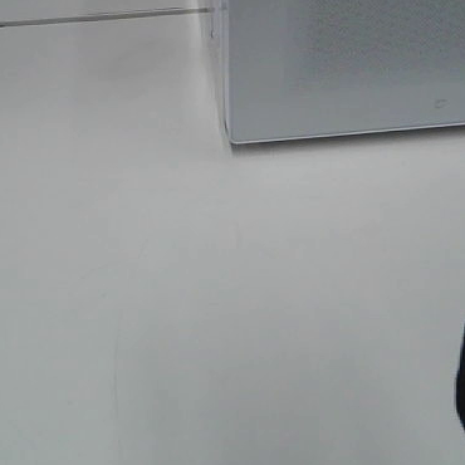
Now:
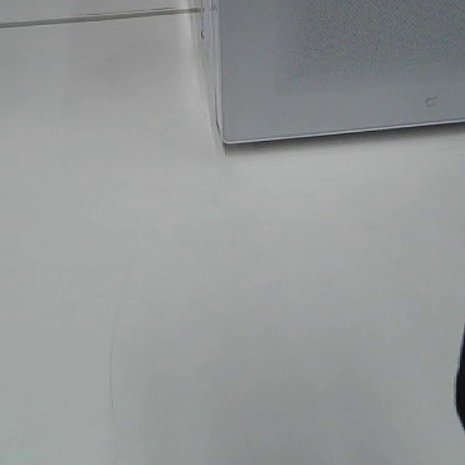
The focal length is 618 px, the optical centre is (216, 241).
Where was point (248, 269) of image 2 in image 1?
[255, 269]
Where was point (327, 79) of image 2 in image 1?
[336, 80]
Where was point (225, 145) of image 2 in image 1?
[233, 145]
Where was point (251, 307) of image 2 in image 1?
[258, 307]
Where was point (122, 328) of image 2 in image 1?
[129, 327]
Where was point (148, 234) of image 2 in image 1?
[156, 233]
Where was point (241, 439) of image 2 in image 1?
[247, 439]
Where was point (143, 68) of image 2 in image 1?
[152, 67]
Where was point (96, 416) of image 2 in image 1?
[102, 414]
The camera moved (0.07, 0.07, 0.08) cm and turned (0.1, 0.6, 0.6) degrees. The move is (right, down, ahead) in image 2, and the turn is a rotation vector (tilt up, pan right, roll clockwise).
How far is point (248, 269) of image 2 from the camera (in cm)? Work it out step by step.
Same point in image 1: (255, 269)
Lens distortion: small
With the camera's turn undone = (255, 269) rotated by (-0.1, -0.6, -0.6) degrees = (249, 270)
Shift in x = 249 - 248 = 1 px, too small to triangulate
Depth ≈ 46.3 cm
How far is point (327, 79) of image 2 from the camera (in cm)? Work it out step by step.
Same point in image 1: (336, 80)
Lens distortion: small
With the camera's turn undone = (336, 80) rotated by (-0.1, -0.6, -0.6) degrees = (328, 80)
Shift in x = 328 - 327 = 1 px, too small to triangulate
Depth ≈ 49.1 cm
